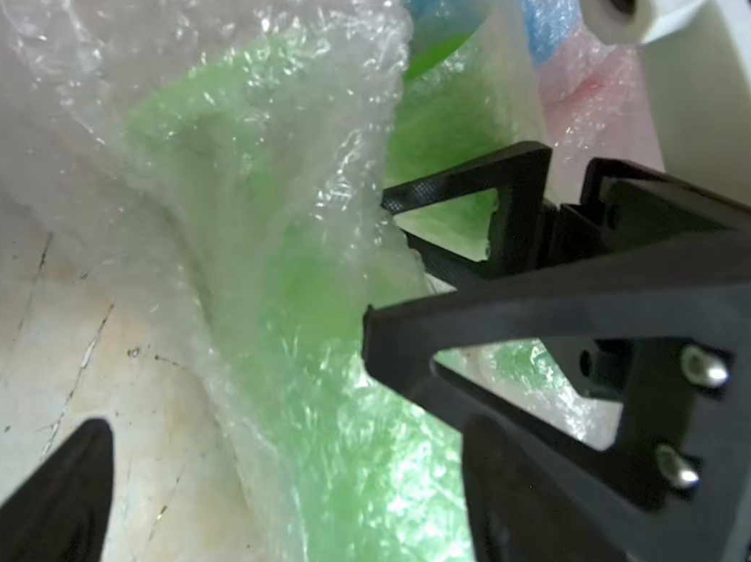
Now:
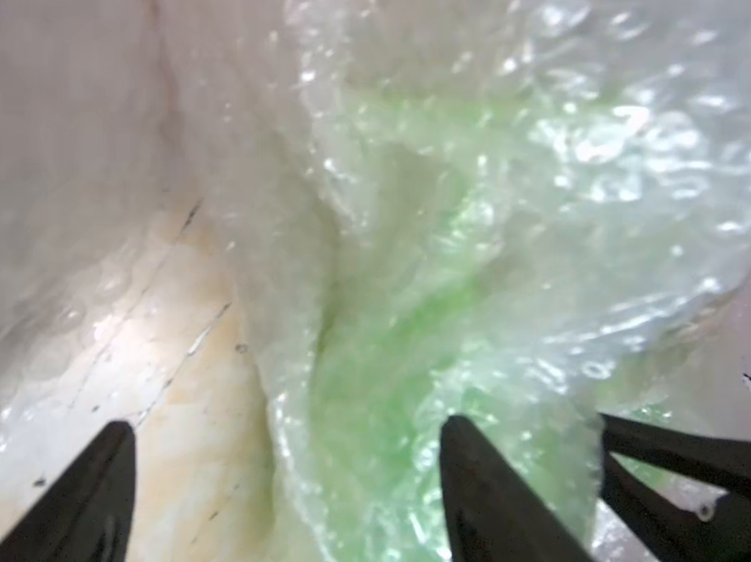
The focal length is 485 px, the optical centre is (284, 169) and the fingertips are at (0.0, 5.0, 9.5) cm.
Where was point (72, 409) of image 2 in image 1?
out of view
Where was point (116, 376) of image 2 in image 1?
[18, 399]
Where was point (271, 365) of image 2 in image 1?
[180, 349]
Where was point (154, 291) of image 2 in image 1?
[31, 324]
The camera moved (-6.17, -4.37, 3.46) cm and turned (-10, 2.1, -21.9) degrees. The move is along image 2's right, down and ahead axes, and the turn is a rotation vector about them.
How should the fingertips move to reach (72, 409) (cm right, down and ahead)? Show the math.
In image 1: out of view, so can't triangulate
Depth ≈ 11.5 cm
Right of the camera ≈ -5.1 cm
Down from the camera ≈ 5.3 cm
Offset = (right, down, depth) − fingertips = (-5.1, 5.3, 11.5) − (0.0, 5.0, 9.5) = (-5.1, 0.3, 2.0) cm
Between the fingers? no
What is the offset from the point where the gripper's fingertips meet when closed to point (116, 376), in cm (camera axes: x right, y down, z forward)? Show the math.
In image 1: (18, 399)
Lens distortion: small
With the camera's turn undone = (18, 399) rotated by (10, -2.1, 21.9) degrees = (-42, 195)
Parallax in y = 195 − 376 = -181 px
Pixels from centre = 195 − 169 = 26 px
Depth = (focal length × move down − pixels from centre × move ahead) ÷ parallax = (485 × (-4.37) − 26 × 3.46) ÷ (-181) = (-2119.45 − 89.96) ÷ (-181) = -2209.41 ÷ (-181) = 12.2 cm
Right of the camera ≈ -4.2 cm
Down from the camera ≈ 4.9 cm
Offset = (right, down, depth) − fingertips = (-4.2, 4.9, 12.2) − (0.0, 5.0, 9.5) = (-4.2, -0.1, 2.7) cm
Between the fingers? no
